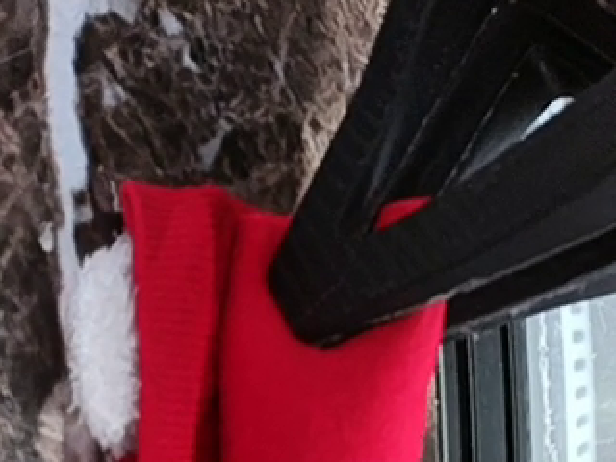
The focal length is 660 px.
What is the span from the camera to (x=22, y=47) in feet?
0.273

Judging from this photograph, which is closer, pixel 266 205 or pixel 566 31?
pixel 566 31

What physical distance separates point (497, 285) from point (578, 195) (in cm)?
2.4

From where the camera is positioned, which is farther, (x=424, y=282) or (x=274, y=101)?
(x=274, y=101)

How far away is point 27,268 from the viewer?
0.080m

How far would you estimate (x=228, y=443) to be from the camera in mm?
82

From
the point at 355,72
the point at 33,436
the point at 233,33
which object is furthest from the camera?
the point at 355,72

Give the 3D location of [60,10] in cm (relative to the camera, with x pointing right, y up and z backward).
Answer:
(-3.6, 3.3, -8.9)

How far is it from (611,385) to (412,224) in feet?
0.768

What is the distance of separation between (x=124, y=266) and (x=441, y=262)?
0.138ft

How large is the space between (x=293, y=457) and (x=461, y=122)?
0.055 meters

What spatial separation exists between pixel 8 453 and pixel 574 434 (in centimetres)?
20.6

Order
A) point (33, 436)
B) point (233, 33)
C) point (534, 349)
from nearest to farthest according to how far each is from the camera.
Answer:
point (33, 436) < point (233, 33) < point (534, 349)

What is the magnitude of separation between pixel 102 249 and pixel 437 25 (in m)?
0.057

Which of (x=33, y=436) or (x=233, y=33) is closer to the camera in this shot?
(x=33, y=436)

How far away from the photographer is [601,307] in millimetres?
267

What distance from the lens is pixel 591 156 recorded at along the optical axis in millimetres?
66

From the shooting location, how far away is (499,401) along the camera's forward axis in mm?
181

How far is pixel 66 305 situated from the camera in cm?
8.3

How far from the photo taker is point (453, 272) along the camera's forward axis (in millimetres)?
78

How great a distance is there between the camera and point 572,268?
8.2 cm

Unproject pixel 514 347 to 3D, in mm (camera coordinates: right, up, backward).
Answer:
(63, -35, -193)

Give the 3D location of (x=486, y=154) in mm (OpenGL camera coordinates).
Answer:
(29, 13, -105)
